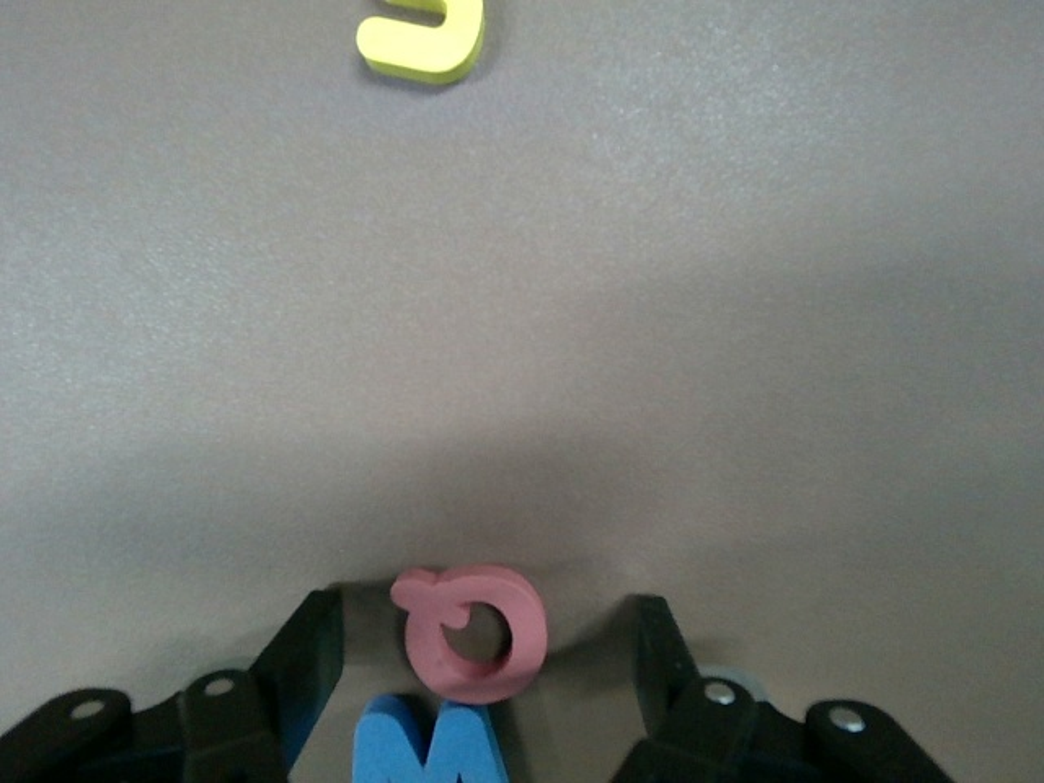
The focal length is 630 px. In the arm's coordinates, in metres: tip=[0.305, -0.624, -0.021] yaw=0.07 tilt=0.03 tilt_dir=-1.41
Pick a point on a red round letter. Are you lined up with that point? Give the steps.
Red round letter: at (473, 633)
Spot straight below the gripper: (487, 637)
Offset right in the image ≈ -0.002 m
Offset up in the image ≈ 0.007 m
Image right, in the arm's axes = (cos(yaw), sin(yaw)) = (cos(0.07), sin(0.07)) = (0.998, 0.070)
Image up, in the arm's axes = (-sin(yaw), cos(yaw)) = (-0.070, 0.998)
Move = offset right * image right + offset up * image up = -0.002 * (0.998, 0.070) + 0.007 * (-0.070, 0.998) = (-0.002, 0.007) m
Target = tip + move = (0.305, -0.624) + (-0.002, 0.007) = (0.303, -0.617) m
Distance to move = sqrt((-0.002)^2 + 0.007^2) = 0.007 m
Lined up (within 0.02 m)? 0.007 < 0.02, so yes
